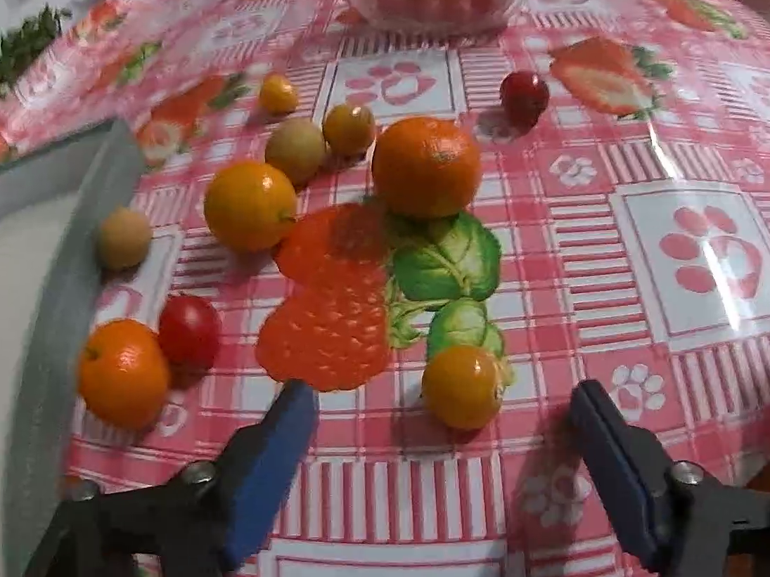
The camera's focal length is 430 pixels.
Starting at the small orange fruit at <122, 367> in the picture, which horizontal direction leads toward the big orange at <427, 173>, left or right?
A) right
B) left
-> A)
Suppose a straight sweep across the picture passes the big orange at <427, 173> and then the small orange fruit at <122, 367>. Does it end on the right or left side?
A) left
B) right
-> A)
Suppose a robot drags the red cherry tomato at <188, 319> a little to the left. Relative to the image, is that toward the centre or away from the centre?
A) toward the centre
B) away from the centre
-> B)
